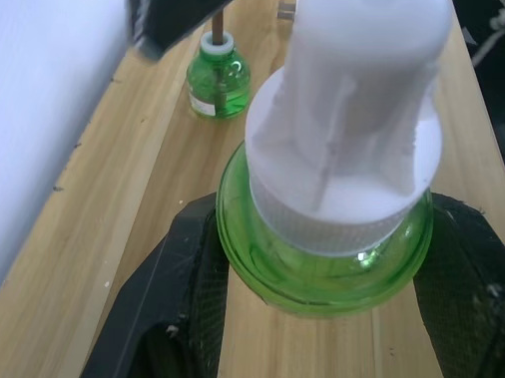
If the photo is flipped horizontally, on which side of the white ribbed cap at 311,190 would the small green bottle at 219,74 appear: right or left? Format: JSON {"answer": "right"}
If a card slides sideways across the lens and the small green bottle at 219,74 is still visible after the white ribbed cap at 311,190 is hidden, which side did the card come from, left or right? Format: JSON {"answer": "right"}
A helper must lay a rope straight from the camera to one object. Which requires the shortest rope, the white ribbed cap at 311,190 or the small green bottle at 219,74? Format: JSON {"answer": "the white ribbed cap"}
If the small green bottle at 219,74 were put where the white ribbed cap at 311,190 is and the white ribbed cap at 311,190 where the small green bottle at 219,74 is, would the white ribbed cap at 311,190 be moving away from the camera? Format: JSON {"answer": "yes"}
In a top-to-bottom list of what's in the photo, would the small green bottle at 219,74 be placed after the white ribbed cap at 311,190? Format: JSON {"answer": "no"}
